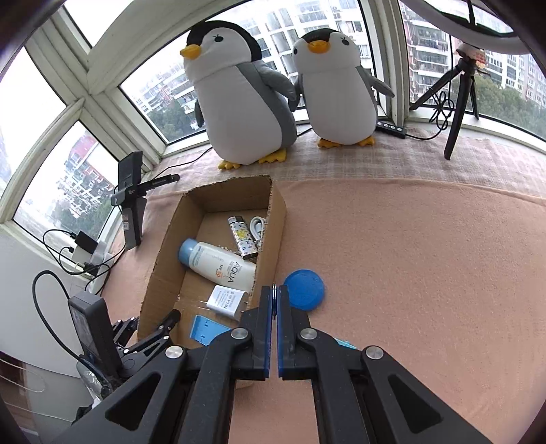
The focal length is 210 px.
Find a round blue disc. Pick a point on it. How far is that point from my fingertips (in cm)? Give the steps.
Where the fingertips would meet: pixel (275, 295), depth ≈ 12.9 cm
Round blue disc: pixel (306, 287), depth ≈ 23.5 cm
Forward = object depth - fingertip depth = 23.5 - 12.9 = 10.6 cm
Right of the fingertips ≈ 3.6 cm
Down from the fingertips ≈ 2.1 cm
Total distance = √(forward² + right² + down²) = √(10.6² + 3.6² + 2.1²) = 11.4 cm
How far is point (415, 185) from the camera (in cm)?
25.5
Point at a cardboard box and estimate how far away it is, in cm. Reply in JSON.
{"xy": [203, 210], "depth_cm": 36.2}
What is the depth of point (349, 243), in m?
0.255
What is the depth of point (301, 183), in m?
0.328
